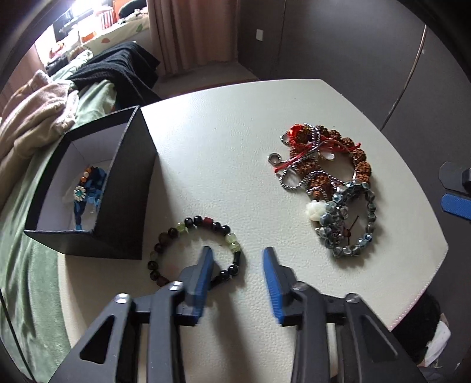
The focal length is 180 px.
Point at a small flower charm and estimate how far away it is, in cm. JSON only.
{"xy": [316, 208], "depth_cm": 12.8}
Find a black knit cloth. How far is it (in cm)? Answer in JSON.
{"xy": [131, 87], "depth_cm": 45.2}
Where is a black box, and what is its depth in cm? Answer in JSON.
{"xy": [118, 149], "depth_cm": 9.5}
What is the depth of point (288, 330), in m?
0.098
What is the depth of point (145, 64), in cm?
68.8
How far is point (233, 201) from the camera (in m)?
0.145
